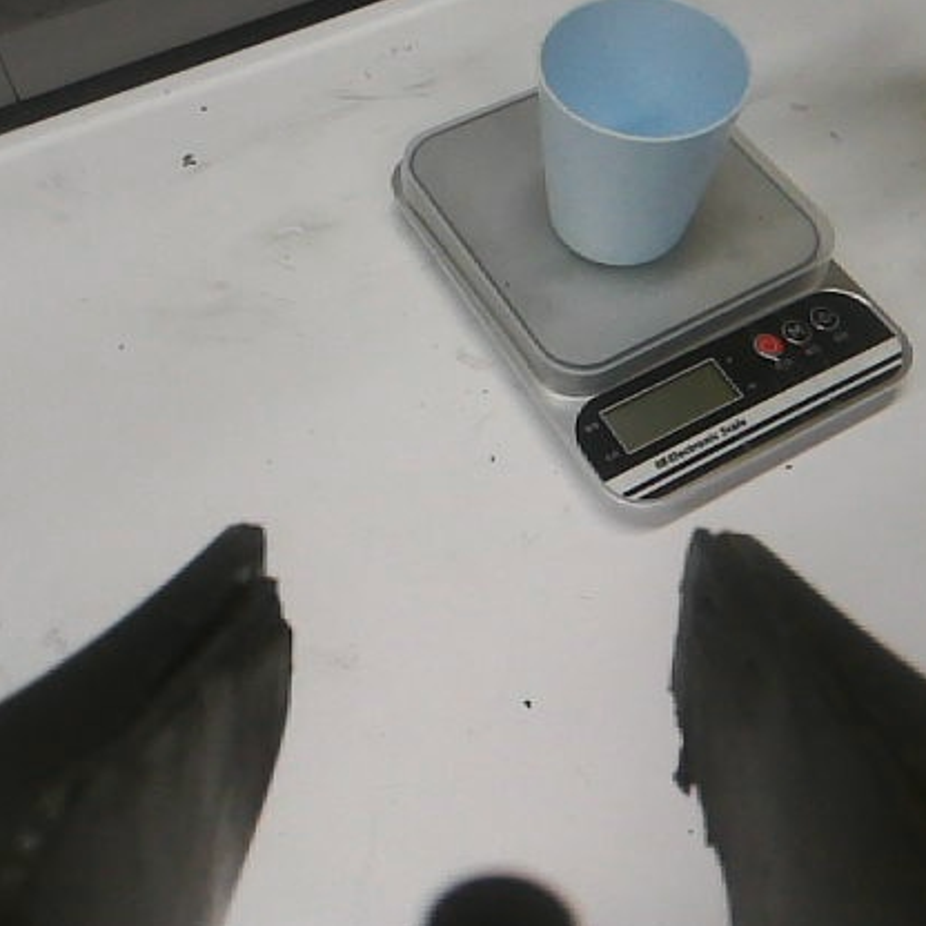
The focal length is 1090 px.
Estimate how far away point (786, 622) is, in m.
0.096
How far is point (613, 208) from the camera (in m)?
0.402
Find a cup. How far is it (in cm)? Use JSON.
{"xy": [642, 83], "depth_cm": 42.3}
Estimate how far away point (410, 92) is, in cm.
55.2
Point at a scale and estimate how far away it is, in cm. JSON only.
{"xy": [686, 370], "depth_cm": 42.9}
